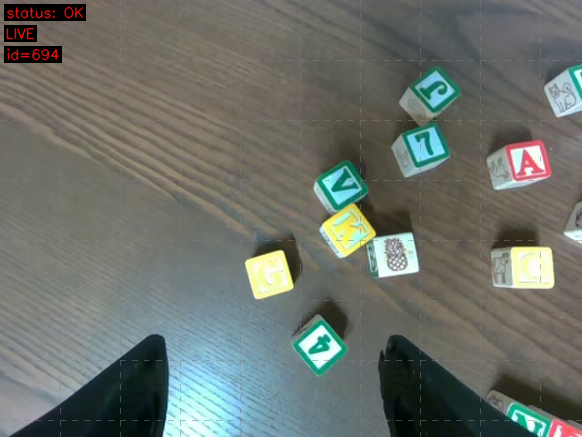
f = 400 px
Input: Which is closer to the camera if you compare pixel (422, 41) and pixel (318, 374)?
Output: Pretty sure it's pixel (318, 374).
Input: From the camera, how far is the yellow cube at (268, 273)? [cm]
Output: The yellow cube at (268, 273) sits about 29.2 cm away.
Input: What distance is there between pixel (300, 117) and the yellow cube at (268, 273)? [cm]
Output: ~13.9 cm
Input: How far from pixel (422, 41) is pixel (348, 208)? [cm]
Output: Roughly 17.2 cm in a straight line.
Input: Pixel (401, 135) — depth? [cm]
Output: It's roughly 30.8 cm from the lens.
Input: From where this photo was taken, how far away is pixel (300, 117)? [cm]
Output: Roughly 34.0 cm from the viewpoint.
